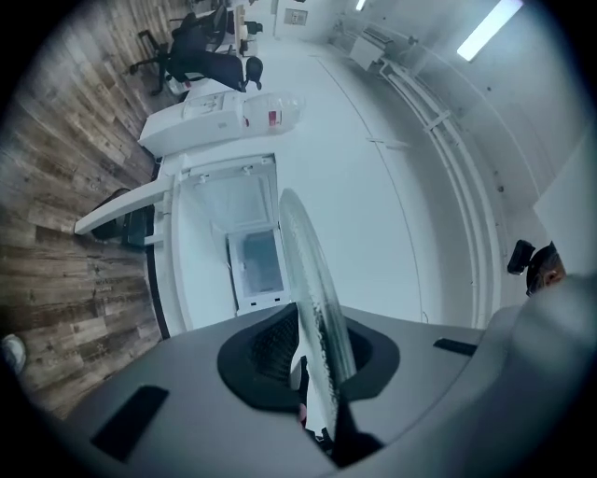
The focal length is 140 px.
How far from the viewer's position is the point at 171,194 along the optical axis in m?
0.288

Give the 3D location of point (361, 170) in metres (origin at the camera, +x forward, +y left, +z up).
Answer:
(1.157, -0.559, 0.605)

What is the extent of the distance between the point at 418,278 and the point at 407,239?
38.9 centimetres

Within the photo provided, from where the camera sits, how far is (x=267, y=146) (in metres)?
1.027

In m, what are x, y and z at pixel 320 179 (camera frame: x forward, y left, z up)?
(1.052, -0.159, 0.446)

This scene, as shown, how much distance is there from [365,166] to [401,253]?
0.858 meters

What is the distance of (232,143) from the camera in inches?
38.50

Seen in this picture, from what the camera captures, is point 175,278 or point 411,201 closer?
point 175,278

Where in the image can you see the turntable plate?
(314, 309)

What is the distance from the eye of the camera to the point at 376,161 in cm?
122.7

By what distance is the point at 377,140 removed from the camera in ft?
4.286

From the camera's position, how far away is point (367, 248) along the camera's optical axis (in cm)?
101.1

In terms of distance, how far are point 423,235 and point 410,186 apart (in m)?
0.554

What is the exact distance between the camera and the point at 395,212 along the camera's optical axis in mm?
1139

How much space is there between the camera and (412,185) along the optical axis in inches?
50.15

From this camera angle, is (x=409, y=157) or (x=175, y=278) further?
(x=409, y=157)

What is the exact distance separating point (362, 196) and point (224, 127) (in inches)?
48.31

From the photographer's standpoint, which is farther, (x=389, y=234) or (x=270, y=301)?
(x=389, y=234)
